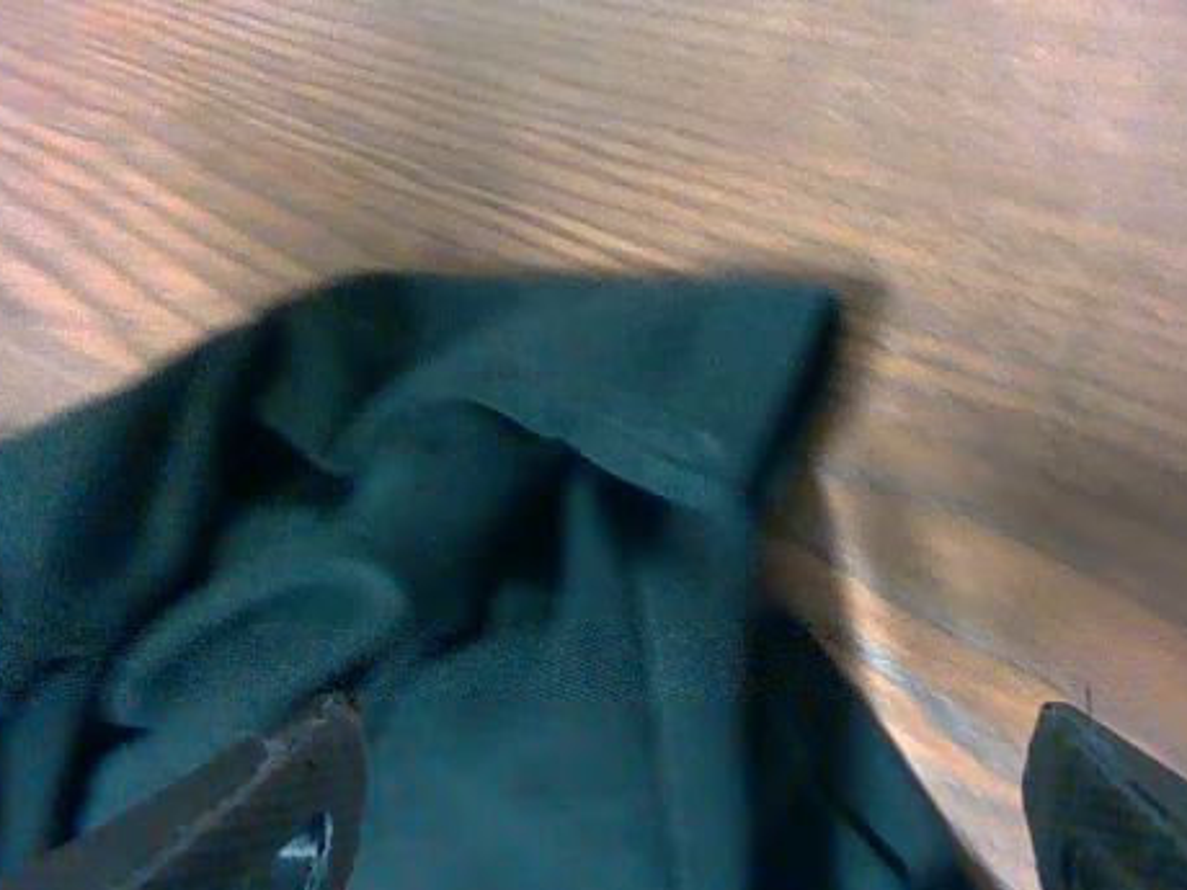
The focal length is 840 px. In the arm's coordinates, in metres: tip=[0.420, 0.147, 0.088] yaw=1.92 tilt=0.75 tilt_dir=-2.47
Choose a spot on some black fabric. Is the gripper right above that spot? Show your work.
Black fabric: at (408, 506)
Spot straight below the gripper: (822, 732)
Offset right in the picture ≈ -0.082 m
Offset up in the picture ≈ 0.047 m
Picture right, in the arm's axes = (cos(yaw), sin(yaw)) = (cos(1.92), sin(1.92)) = (-0.342, 0.940)
Picture up, in the arm's axes = (-sin(yaw), cos(yaw)) = (-0.940, -0.342)
Move = offset right * picture right + offset up * picture up = -0.082 * (-0.342, 0.940) + 0.047 * (-0.940, -0.342) = (-0.016, -0.093) m
New position = tip + move = (0.420, 0.147) + (-0.016, -0.093) = (0.404, 0.054) m
Length of the move = sqrt((-0.016)^2 + (-0.093)^2) = 0.094 m
Lined up (within 0.02 m)? 0.094 >= 0.02, so no
